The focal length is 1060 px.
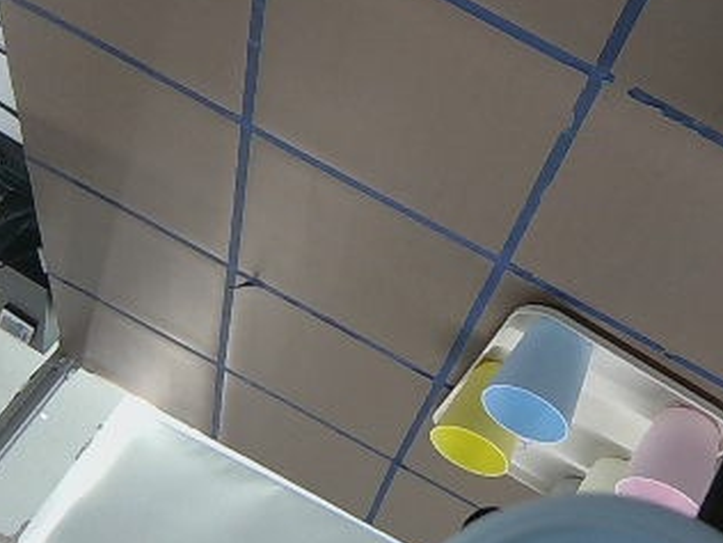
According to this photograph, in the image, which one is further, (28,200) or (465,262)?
(28,200)

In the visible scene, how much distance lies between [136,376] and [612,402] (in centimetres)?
74.0

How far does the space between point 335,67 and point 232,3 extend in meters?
0.09

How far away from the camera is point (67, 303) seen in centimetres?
138.2

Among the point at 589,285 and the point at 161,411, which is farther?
the point at 161,411

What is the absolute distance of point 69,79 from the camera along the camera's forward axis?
0.98m

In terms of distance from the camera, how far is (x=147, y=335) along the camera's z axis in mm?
1340

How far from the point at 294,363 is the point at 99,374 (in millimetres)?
427

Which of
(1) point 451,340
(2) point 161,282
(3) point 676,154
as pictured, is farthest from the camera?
(2) point 161,282

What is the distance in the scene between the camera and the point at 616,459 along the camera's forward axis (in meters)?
1.01

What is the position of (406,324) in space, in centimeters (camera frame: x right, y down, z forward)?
(4.3, 5.0, 102.1)

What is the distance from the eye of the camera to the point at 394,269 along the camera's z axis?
95.5 centimetres

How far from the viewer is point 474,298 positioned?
92.8 cm

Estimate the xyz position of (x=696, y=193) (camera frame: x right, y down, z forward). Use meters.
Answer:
(0.226, -0.053, 0.698)

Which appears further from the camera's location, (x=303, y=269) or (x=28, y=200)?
(x=28, y=200)

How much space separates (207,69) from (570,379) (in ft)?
1.25

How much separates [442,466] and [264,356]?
0.24 metres

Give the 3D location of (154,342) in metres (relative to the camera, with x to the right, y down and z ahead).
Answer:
(-0.249, 0.086, 1.348)

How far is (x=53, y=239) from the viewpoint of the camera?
125.5cm

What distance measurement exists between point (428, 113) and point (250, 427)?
74.0 centimetres

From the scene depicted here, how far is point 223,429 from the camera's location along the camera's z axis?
57.68 inches

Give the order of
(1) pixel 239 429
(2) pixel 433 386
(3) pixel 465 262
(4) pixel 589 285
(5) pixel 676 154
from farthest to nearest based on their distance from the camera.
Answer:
(1) pixel 239 429, (2) pixel 433 386, (3) pixel 465 262, (4) pixel 589 285, (5) pixel 676 154

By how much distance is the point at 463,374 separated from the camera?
104.0cm
